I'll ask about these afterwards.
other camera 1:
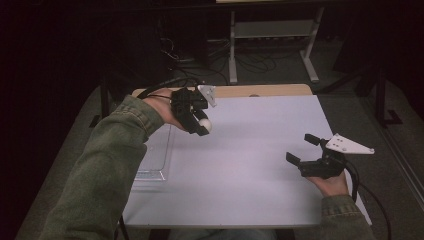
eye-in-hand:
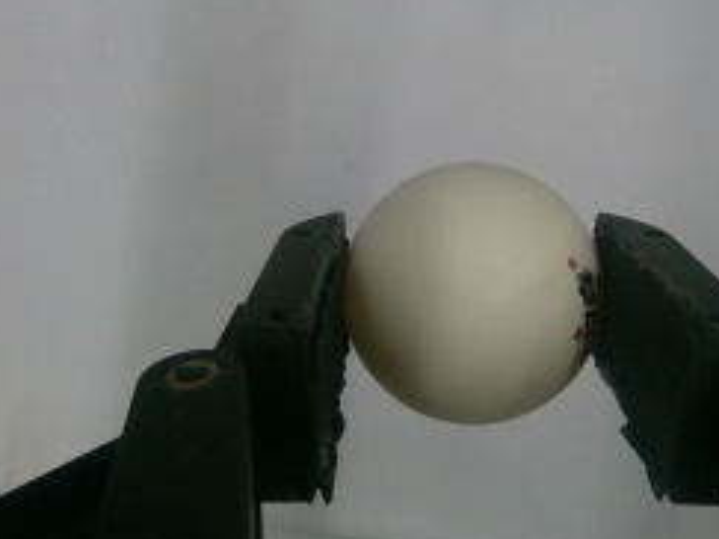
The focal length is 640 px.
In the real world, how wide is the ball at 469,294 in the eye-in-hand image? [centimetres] 3.3 centimeters
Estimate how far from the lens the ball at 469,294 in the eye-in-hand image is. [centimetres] 7.8 centimeters
